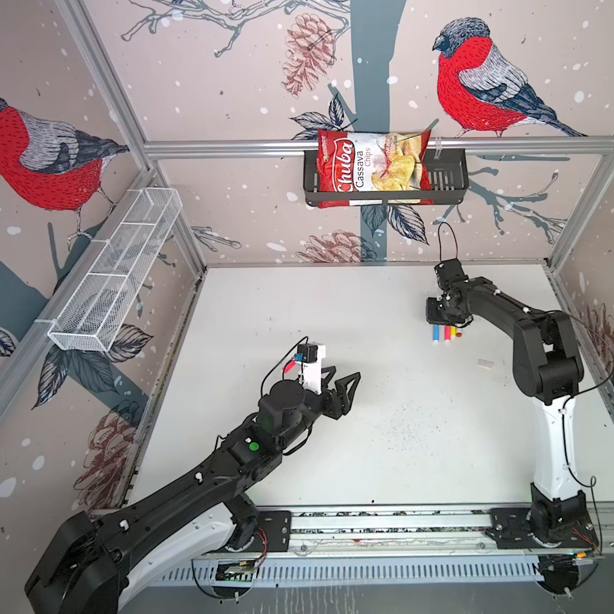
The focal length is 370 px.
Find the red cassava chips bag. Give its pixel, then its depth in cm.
(358, 170), 89.6 cm
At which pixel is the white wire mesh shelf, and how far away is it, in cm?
(128, 246), 84.8 cm
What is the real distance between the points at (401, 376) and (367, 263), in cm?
44.7
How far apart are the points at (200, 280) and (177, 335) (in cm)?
22.0
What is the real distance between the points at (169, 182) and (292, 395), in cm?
77.3
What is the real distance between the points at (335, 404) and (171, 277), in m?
0.743
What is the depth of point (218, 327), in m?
1.082
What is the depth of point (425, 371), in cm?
98.0
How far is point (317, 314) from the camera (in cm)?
111.2
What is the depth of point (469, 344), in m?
1.043
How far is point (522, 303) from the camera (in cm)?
68.8
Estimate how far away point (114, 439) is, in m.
0.849
